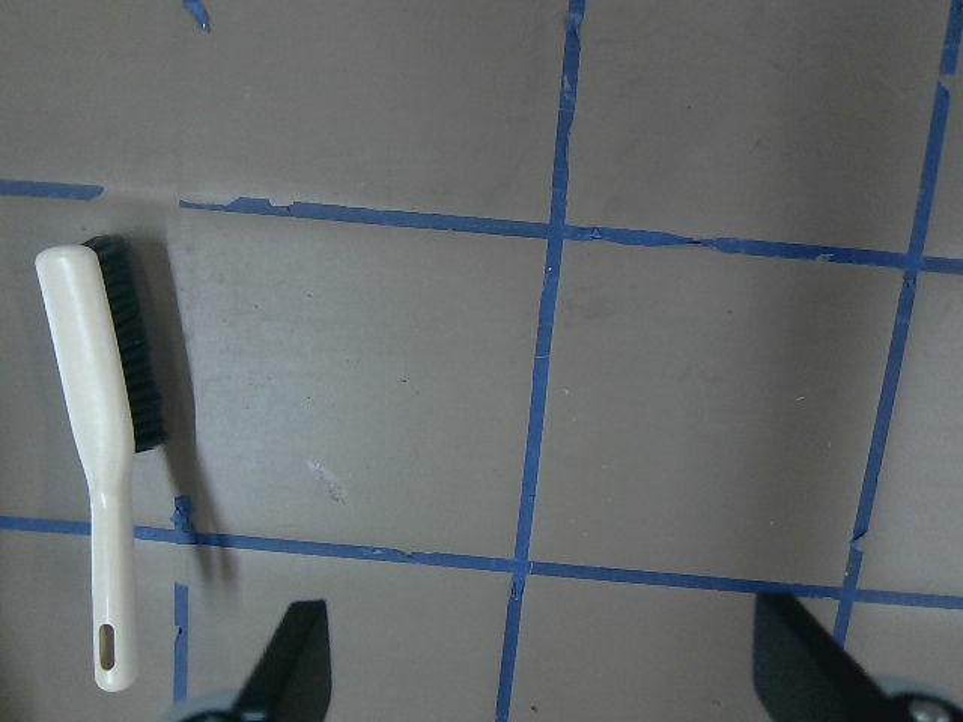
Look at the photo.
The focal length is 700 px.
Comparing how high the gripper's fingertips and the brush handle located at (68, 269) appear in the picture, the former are lower.
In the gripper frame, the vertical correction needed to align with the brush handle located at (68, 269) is 83 mm up.
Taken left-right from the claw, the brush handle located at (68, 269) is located 262 mm to the left.
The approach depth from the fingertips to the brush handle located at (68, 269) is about 268 mm.
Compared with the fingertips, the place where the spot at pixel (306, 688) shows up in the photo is lower.
